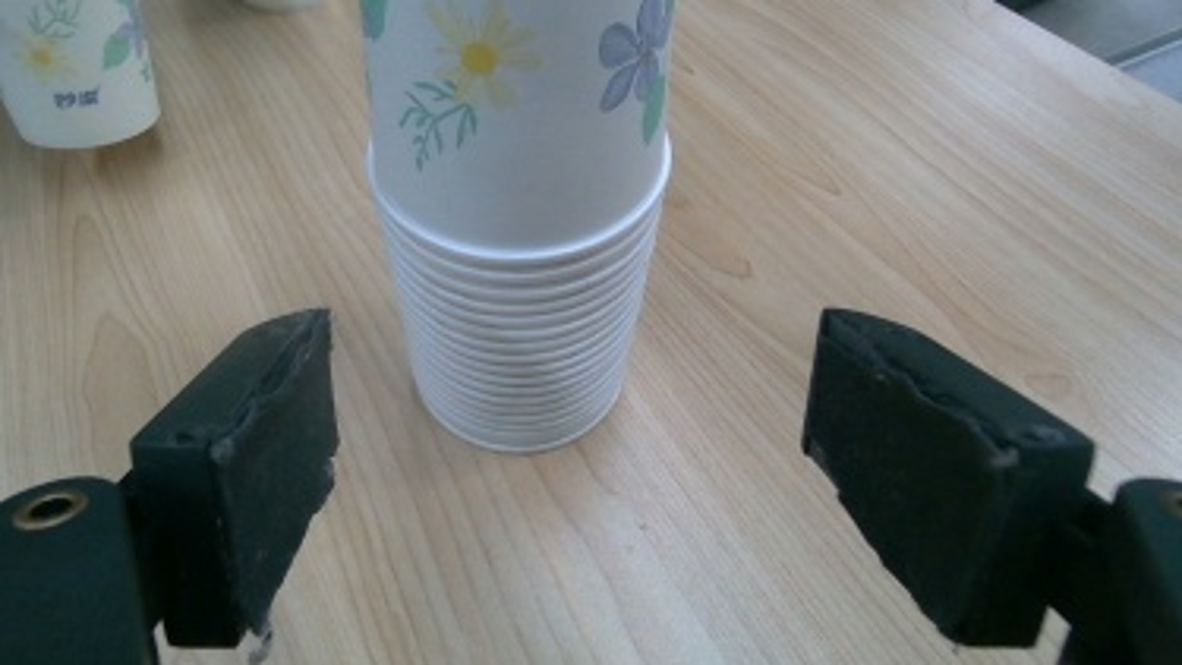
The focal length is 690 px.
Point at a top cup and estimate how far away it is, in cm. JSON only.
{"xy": [515, 23], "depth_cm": 11.1}
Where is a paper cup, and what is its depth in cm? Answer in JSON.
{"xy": [58, 23], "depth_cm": 23.6}
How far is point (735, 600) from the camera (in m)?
0.19
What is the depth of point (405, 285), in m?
0.17
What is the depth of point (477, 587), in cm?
19.6
